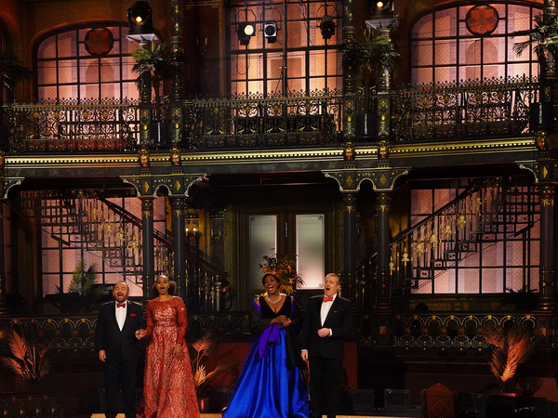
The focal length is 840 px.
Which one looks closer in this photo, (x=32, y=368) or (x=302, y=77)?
(x=32, y=368)

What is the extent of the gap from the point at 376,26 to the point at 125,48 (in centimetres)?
609

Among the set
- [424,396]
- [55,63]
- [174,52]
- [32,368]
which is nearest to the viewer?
[424,396]

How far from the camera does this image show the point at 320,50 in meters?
16.7

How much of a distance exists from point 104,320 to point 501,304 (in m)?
9.14

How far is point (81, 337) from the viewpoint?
45.4 feet

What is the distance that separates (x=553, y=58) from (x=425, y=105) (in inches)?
81.2

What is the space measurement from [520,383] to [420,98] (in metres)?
4.83

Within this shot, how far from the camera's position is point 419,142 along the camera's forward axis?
1369 cm

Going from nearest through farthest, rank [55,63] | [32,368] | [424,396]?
[424,396]
[32,368]
[55,63]

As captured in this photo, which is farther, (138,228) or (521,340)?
(138,228)

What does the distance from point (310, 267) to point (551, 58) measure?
20.0ft

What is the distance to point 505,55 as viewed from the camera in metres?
16.3

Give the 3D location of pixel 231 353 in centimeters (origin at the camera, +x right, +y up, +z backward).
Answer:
(-71, -213, -1237)

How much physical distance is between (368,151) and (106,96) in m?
6.31

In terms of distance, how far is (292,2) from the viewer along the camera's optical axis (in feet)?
54.9

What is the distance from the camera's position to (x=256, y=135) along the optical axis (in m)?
14.2

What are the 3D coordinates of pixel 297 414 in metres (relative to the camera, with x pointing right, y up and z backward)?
(0.19, -2.18, -8.91)

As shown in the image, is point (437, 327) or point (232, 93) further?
point (232, 93)

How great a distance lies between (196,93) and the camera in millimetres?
16458

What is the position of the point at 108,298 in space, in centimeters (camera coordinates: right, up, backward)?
(-327, -172, -1603)

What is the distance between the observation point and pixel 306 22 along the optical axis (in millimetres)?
16744

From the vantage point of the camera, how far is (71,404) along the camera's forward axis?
33.5ft
